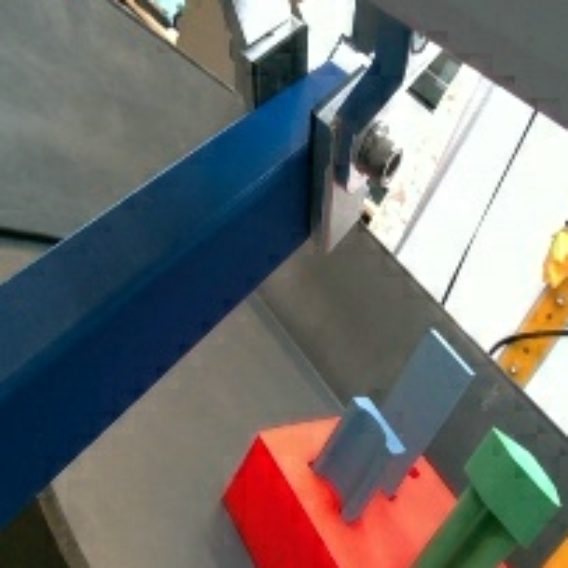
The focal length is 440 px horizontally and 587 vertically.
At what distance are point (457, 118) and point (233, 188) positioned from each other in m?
0.526

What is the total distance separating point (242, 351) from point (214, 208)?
1.219 feet

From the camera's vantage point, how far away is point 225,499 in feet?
1.015

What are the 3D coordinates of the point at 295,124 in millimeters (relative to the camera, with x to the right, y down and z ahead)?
(3, -36, 130)

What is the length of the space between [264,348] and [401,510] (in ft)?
0.715

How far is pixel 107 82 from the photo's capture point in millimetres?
446

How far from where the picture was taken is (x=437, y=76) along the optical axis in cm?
279.8

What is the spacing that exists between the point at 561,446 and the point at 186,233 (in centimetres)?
49.6

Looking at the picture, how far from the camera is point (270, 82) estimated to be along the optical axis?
139mm

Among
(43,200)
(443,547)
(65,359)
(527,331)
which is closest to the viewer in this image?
(65,359)

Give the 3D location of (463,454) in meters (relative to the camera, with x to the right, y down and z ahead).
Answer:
(0.202, 0.144, 0.491)

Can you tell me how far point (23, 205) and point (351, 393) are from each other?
1.255 feet

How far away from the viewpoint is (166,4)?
3.465 meters

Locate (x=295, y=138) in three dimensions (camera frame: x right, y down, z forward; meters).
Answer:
(0.003, -0.032, 0.127)

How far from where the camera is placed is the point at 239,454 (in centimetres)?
35.7

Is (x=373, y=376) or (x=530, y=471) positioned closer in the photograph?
(x=530, y=471)

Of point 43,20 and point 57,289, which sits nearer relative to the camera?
point 57,289

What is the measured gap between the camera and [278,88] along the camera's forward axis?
14.2 cm

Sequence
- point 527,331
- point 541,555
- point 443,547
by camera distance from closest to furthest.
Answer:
point 443,547
point 541,555
point 527,331

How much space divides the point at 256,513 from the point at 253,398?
13.8 cm

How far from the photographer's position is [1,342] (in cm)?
9.1

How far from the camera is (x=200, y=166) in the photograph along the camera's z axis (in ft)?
0.396
